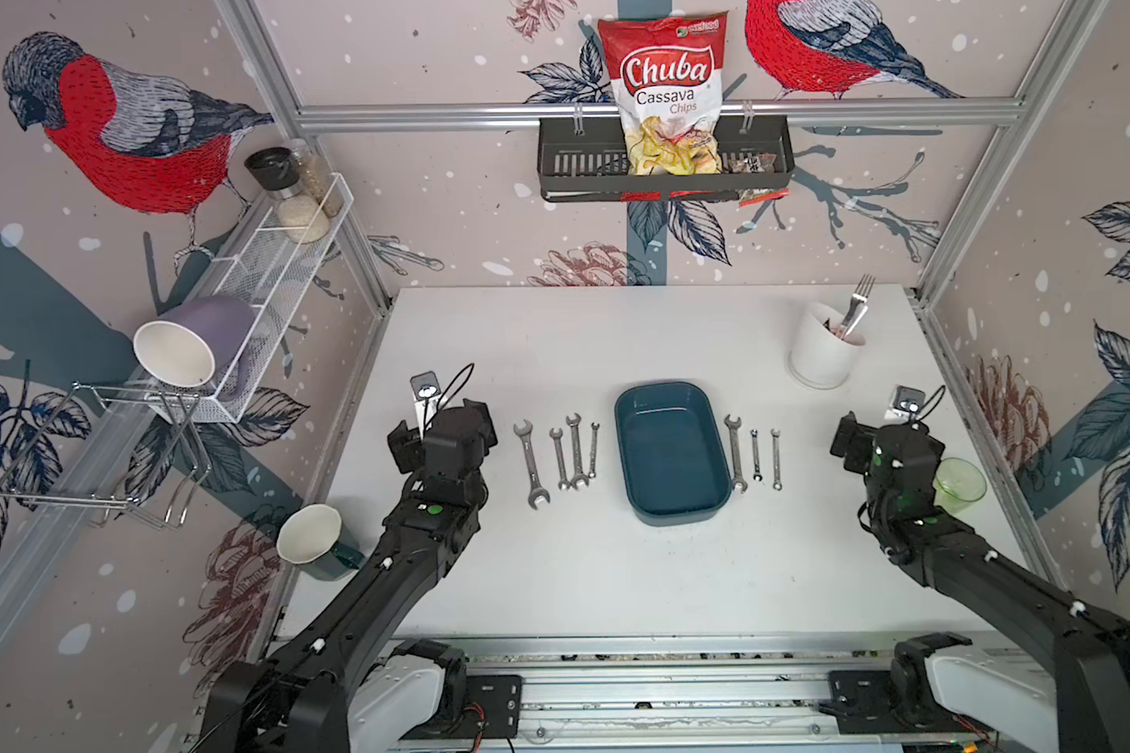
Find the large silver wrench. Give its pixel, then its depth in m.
(538, 495), 0.940 m
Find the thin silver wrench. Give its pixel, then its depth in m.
(594, 472), 0.972 m
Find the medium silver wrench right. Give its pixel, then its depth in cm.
(732, 423), 103.3 cm
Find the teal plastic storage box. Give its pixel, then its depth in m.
(670, 439), 1.003 m
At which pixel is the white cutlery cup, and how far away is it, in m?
(817, 361), 1.042 m
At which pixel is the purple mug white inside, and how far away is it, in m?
(219, 337), 0.617 m
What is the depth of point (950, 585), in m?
0.583
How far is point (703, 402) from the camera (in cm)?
99.3
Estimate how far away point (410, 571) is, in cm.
54.5
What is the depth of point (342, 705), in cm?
40.8
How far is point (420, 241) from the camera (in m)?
1.179
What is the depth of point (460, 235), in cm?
115.9
